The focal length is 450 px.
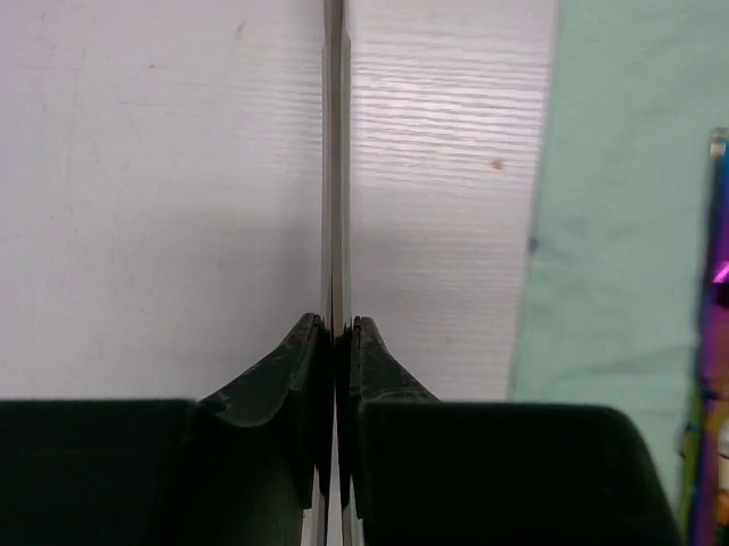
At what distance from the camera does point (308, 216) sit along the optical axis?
0.594 ft

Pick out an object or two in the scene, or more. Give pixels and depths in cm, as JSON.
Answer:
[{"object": "table", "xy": [148, 205], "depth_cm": 18.2}, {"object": "thin metal strip", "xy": [333, 171], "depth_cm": 17.7}]

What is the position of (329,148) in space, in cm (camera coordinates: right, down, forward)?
(-1.0, -5.1, 17.6)

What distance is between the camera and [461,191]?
17.8 cm

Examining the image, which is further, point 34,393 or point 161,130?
point 34,393

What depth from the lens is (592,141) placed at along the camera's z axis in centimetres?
17.2

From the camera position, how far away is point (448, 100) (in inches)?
6.74

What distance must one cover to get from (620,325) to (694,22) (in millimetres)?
118

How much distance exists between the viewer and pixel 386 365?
0.100 metres

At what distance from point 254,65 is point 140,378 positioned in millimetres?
141

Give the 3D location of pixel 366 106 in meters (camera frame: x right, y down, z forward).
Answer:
(0.004, -0.066, 0.172)

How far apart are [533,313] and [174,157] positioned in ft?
0.524

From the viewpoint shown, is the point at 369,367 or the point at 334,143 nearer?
the point at 369,367

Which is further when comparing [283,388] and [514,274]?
[514,274]

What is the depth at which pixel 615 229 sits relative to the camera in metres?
0.179

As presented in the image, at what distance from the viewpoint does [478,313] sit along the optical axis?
0.613 ft

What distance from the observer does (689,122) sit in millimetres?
170

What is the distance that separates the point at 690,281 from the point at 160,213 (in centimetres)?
22.0
